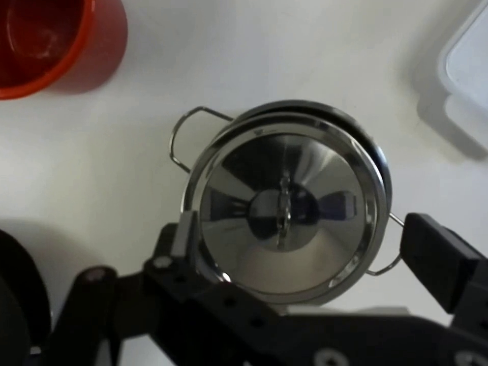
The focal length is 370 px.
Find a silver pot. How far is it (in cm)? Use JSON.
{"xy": [287, 193], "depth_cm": 17.3}
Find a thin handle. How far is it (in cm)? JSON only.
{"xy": [206, 110], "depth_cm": 24.6}
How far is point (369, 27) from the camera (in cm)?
23.8
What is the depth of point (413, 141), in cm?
24.7
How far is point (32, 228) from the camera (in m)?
0.266
